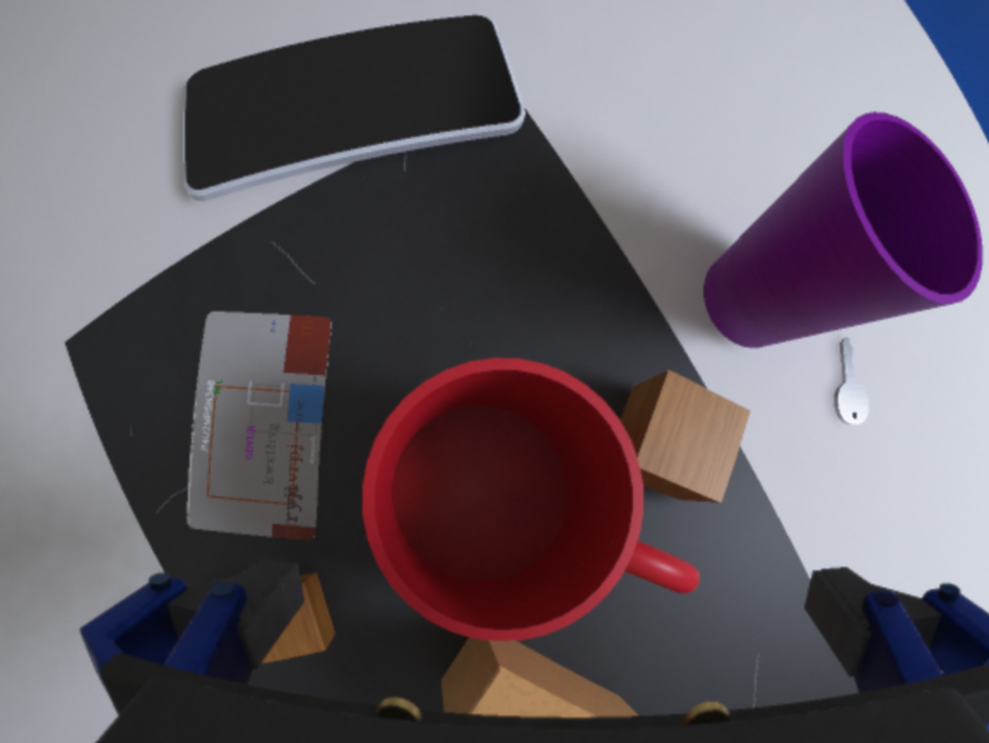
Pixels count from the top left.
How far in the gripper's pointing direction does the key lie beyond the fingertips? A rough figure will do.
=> 16 centimeters
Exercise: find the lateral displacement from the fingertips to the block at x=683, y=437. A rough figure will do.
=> 4 centimeters to the right
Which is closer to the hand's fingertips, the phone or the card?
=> the card
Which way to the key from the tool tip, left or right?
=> right
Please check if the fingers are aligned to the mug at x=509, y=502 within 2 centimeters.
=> no
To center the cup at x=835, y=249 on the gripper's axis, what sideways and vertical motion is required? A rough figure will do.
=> 8 centimeters to the right, 7 centimeters up
